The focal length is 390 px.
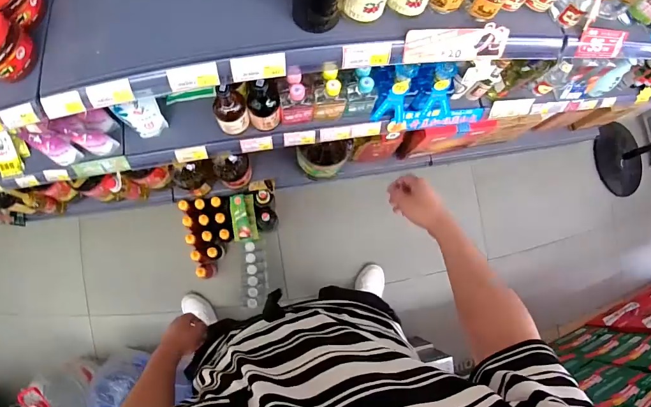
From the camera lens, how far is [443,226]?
1.758ft

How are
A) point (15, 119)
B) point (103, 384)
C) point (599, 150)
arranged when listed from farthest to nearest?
point (599, 150)
point (103, 384)
point (15, 119)

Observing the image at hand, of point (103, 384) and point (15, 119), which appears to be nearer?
point (15, 119)

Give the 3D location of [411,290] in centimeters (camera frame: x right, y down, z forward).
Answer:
(34.6, 34.9, 151.9)

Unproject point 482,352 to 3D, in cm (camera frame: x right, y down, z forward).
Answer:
(20.1, 19.3, 44.8)

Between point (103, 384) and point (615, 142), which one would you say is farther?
point (615, 142)

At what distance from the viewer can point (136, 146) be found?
2.761 ft

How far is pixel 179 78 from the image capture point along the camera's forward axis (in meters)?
0.509

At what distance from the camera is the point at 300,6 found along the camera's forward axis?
47.0cm

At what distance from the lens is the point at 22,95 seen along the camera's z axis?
458 millimetres

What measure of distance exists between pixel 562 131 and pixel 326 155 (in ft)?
3.503

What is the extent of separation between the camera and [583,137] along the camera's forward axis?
1427 mm

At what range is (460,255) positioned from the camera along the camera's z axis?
49.7 cm

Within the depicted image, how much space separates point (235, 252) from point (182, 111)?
59.8 centimetres

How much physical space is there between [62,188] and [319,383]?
42.79 inches

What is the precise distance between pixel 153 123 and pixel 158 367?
0.526 meters

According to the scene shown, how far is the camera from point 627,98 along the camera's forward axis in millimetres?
1011

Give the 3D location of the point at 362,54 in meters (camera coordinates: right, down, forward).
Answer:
(0.054, -0.211, 0.532)

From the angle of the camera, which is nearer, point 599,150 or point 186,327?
point 186,327

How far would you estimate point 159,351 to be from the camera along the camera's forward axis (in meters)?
0.518

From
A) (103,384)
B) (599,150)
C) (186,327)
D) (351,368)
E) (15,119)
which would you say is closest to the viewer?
(351,368)

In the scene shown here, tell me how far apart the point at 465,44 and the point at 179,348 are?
0.657 meters

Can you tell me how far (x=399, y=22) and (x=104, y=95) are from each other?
451mm
